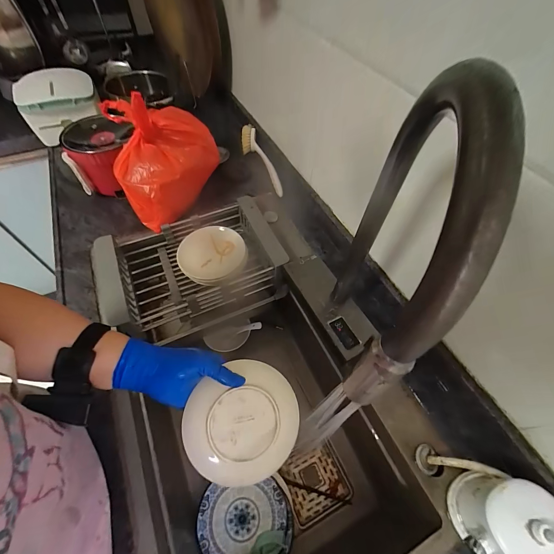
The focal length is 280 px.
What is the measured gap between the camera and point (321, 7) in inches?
19.18

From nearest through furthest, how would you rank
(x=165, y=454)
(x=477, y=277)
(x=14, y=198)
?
(x=477, y=277), (x=165, y=454), (x=14, y=198)

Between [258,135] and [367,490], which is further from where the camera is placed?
[258,135]

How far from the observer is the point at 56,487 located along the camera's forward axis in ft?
0.846

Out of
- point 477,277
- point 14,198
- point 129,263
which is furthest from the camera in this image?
point 14,198

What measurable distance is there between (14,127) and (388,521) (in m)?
1.591

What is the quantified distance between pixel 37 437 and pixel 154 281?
17.04 inches

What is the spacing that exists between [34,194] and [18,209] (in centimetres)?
10.4

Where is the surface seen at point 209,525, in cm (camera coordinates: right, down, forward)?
(-12.2, 44.9, 50.5)

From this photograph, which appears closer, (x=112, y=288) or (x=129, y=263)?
(x=112, y=288)

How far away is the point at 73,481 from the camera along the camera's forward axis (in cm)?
29.4

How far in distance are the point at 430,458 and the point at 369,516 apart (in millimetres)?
215

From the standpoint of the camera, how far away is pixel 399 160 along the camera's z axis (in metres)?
0.292

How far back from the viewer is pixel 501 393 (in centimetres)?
41.7

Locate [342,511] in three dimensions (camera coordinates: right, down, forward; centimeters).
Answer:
(12.8, 46.0, 54.7)

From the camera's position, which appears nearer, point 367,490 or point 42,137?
point 367,490

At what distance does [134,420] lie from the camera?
0.463 m

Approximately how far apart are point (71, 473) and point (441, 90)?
0.477 m

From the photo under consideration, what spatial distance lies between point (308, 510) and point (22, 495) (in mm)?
520

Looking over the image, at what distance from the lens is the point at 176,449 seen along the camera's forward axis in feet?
1.862

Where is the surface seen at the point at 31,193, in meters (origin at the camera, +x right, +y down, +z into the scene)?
(-1.051, -0.358, 1.195)

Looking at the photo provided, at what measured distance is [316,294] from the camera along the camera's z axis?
0.525 metres

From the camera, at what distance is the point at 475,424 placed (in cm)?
44.4
